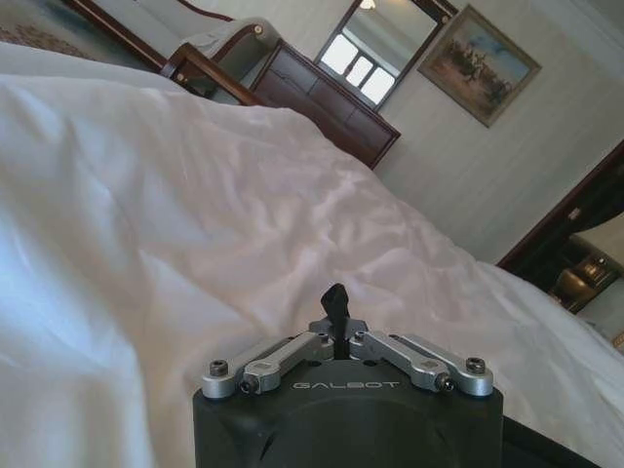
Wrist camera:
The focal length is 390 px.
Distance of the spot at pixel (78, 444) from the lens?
Estimated at 13 centimetres.

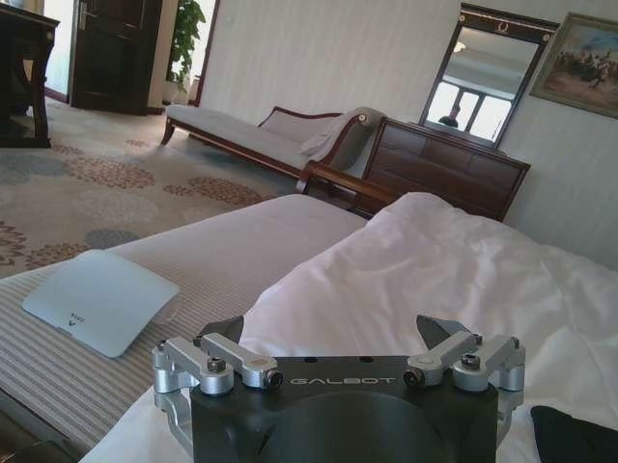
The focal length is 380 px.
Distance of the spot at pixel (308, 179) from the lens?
Estimated at 179 centimetres.

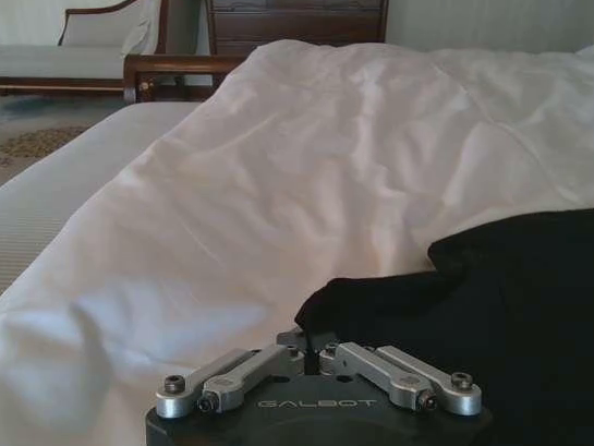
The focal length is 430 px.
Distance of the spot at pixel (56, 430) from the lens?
Estimated at 18 centimetres.

